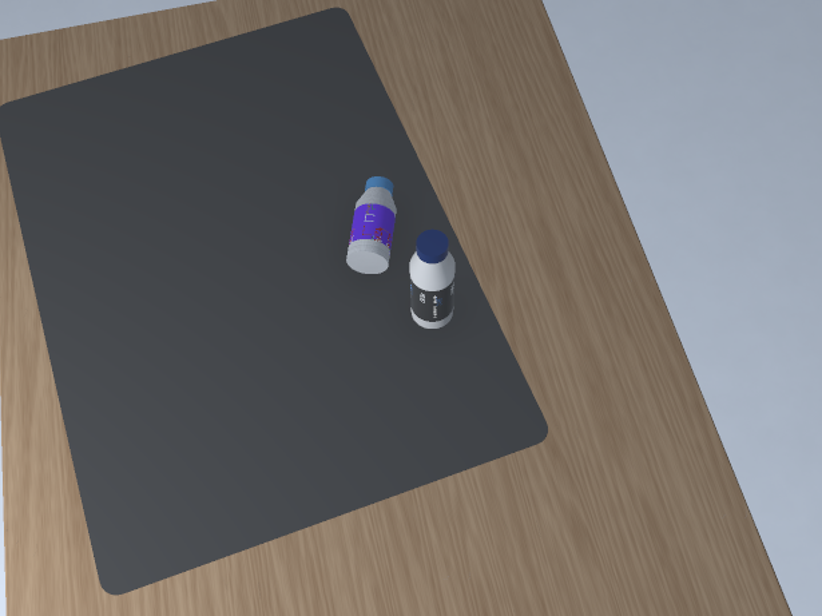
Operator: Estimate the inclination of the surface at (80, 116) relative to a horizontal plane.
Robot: approximately 0°
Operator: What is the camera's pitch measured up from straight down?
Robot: approximately 30°
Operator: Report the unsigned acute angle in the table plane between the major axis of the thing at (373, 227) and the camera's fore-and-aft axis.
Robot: approximately 8°
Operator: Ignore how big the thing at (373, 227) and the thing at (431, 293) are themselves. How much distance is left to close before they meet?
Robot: approximately 4 cm
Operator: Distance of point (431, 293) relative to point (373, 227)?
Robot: approximately 12 cm
